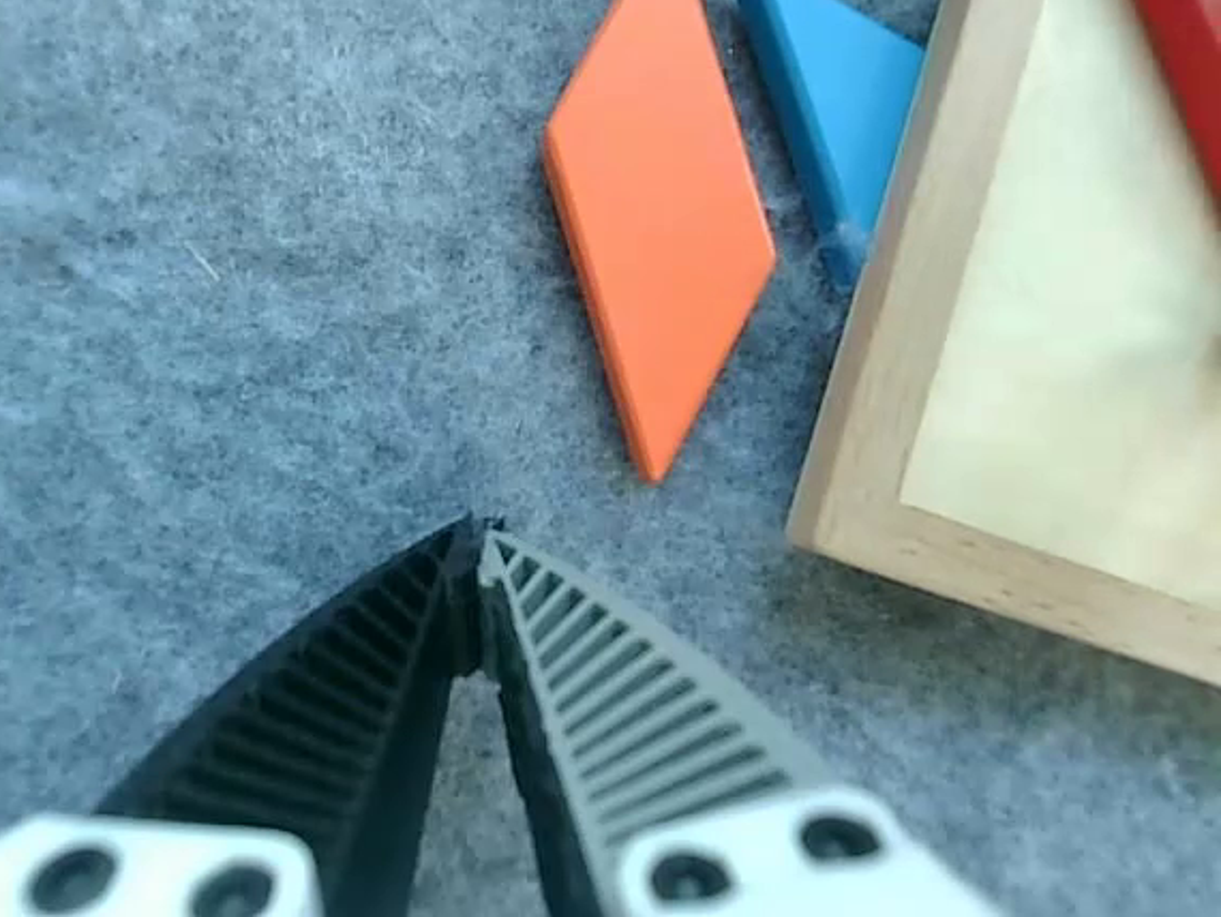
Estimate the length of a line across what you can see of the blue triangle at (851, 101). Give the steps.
Physical span ≈ 2.0 cm
Endpoints: (778, 127), (915, 79)
Span in pixels = √((915 - 778)² + (127 - 79)²) = 145 px
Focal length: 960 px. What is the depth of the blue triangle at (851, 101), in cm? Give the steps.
Distance = focal length × physical span / span in pixels = 960 × 2.0 / 145 = 13.2 cm
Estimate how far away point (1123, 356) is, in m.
0.136
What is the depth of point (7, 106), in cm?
12.6
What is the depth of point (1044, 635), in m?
0.140
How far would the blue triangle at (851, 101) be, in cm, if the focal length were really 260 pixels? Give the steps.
Distance = focal length × physical span / span in pixels = 260 × 2.0 / 145 = 3.6 cm
